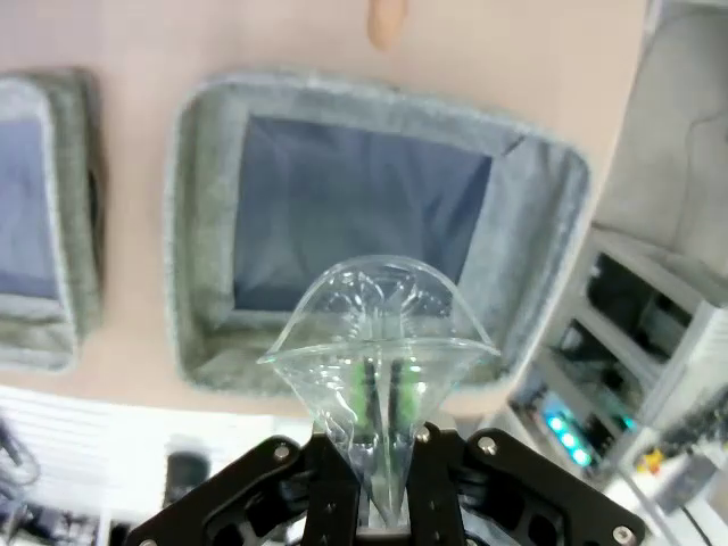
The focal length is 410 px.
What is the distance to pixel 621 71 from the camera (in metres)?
0.322

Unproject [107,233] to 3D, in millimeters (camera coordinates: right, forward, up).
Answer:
(-203, 292, 39)

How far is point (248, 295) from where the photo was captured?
1.116 ft

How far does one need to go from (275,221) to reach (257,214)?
15 mm

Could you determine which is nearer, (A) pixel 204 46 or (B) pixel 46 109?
(B) pixel 46 109

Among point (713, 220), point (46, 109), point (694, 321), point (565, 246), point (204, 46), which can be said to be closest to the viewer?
point (46, 109)

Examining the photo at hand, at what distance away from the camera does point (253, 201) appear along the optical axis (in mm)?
305

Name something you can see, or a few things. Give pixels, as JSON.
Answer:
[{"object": "clear film", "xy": [387, 308]}]

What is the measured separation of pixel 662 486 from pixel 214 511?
5.920 ft

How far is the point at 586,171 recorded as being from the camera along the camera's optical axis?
0.269 metres

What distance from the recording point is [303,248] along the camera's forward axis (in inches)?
13.10

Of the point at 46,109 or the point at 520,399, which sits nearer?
the point at 46,109

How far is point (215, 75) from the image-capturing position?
26.1cm

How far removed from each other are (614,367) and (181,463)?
175.2 cm

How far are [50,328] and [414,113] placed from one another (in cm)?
34.3

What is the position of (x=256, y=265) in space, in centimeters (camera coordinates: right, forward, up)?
(-8.4, 33.0, 1.4)

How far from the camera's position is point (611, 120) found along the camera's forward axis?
0.346 metres

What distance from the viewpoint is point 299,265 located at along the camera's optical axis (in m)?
0.339
